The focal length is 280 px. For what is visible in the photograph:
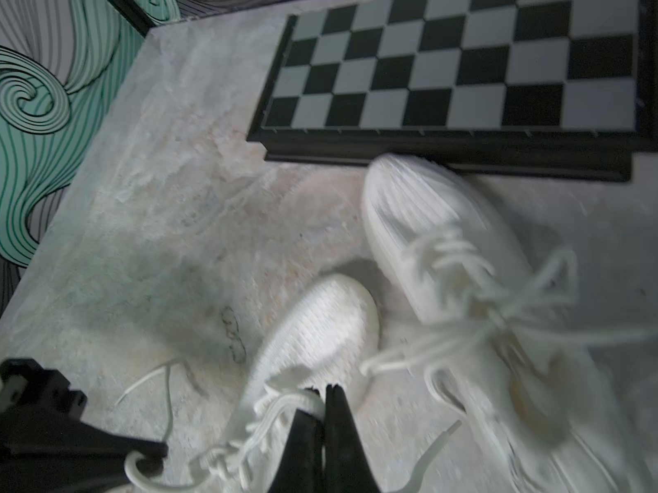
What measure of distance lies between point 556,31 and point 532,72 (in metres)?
0.036

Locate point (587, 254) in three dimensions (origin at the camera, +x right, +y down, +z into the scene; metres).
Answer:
(0.176, 0.005, 0.197)

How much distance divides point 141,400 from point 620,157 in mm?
470

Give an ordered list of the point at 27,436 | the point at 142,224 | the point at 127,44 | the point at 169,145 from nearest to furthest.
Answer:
1. the point at 27,436
2. the point at 142,224
3. the point at 169,145
4. the point at 127,44

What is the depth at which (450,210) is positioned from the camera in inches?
7.79

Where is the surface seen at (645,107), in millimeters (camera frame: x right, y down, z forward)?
(196, -81, 179)

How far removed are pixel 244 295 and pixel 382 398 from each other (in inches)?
6.47

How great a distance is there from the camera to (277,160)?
31.4cm

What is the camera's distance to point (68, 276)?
1.411ft

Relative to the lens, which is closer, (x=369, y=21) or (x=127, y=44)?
(x=369, y=21)

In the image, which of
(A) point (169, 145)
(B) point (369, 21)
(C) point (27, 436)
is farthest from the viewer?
(A) point (169, 145)

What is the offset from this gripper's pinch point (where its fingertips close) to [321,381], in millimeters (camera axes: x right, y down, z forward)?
(-2, 43, 109)

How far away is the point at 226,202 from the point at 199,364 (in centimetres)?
17.8

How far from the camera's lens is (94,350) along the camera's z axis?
35.8 centimetres

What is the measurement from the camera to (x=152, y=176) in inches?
16.60

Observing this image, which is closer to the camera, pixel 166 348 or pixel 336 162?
pixel 336 162

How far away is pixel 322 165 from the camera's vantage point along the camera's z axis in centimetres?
30.3

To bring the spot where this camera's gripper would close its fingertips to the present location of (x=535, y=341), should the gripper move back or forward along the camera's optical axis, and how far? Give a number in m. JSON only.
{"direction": "forward", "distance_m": 0.045}

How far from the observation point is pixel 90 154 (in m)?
0.519

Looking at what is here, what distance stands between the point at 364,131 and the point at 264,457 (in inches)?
9.83

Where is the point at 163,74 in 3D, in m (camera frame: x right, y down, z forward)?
(-0.310, -0.299, 0.498)

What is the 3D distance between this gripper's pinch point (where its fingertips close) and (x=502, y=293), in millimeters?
108

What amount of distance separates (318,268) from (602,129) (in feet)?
0.734

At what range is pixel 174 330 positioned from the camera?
0.317 m

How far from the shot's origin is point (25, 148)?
0.491 meters

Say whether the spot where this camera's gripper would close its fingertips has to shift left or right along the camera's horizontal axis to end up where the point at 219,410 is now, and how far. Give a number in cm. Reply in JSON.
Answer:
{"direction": "left", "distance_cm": 10.3}
